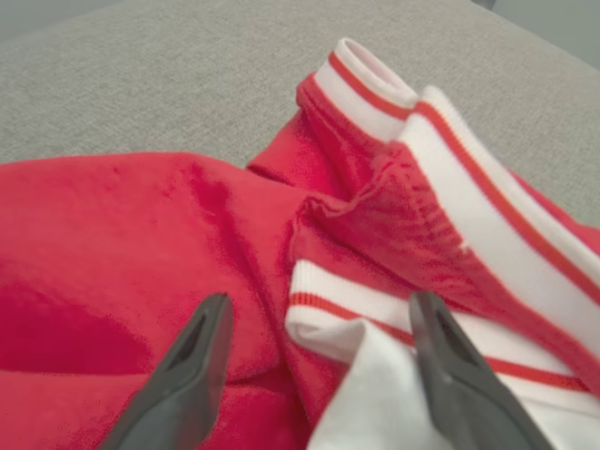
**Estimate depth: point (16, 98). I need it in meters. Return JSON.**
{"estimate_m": 0.226}

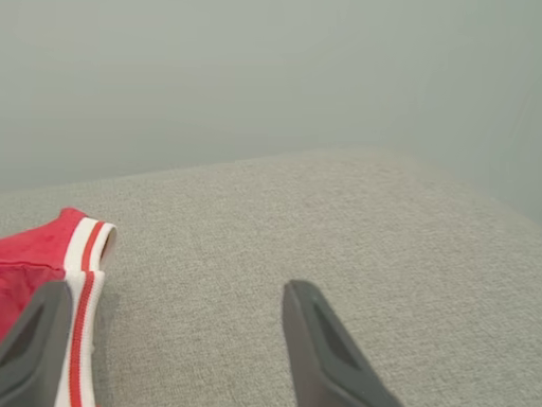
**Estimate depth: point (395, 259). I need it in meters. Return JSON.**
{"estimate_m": 0.332}

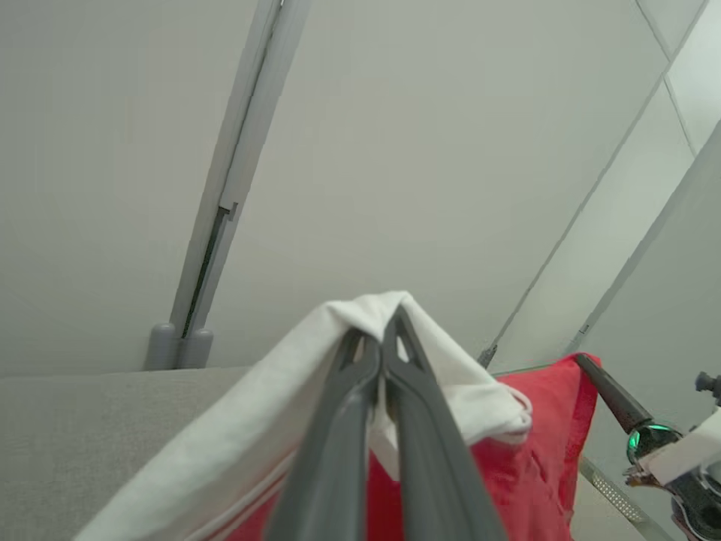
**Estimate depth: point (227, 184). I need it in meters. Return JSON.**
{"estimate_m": 0.633}

